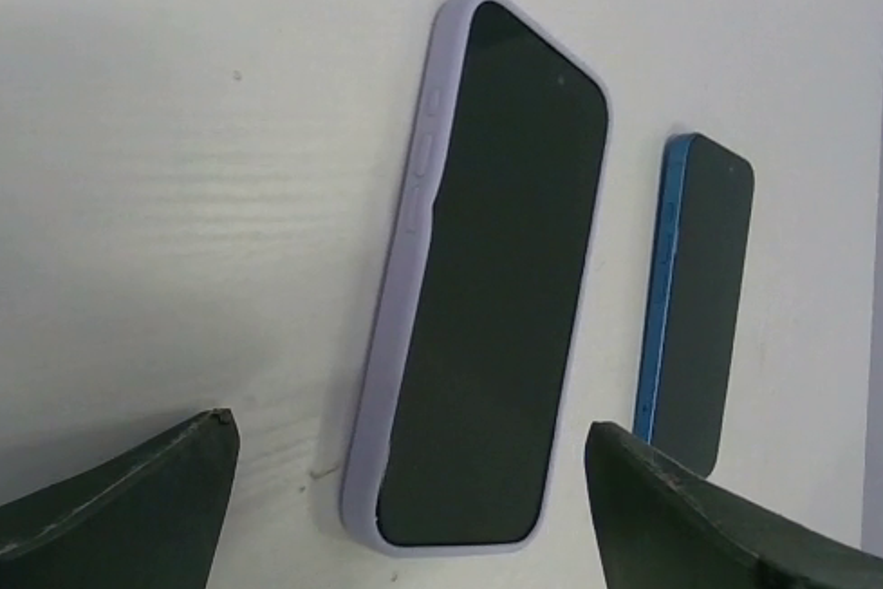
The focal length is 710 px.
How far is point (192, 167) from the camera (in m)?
0.143
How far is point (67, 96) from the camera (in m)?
0.125
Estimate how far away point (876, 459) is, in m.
0.617
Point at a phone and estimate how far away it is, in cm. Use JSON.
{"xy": [446, 465], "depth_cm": 19.1}
